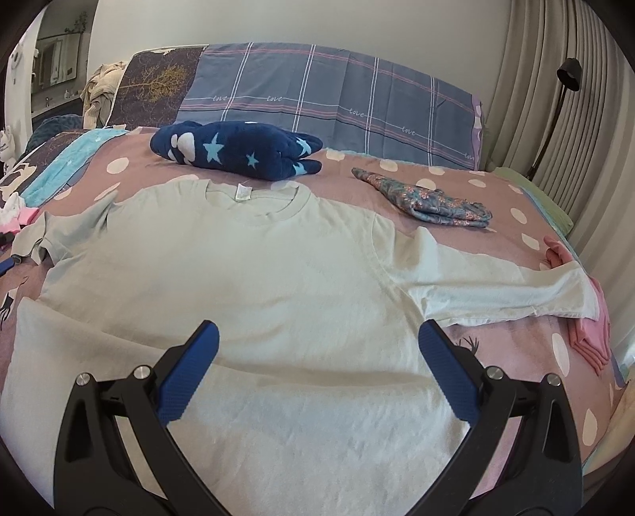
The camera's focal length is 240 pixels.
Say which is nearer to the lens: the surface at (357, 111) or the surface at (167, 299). The nearer one is the surface at (167, 299).
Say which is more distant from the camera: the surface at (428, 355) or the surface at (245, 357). I think the surface at (245, 357).
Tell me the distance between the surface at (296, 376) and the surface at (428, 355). Somewhere around 0.113 m.
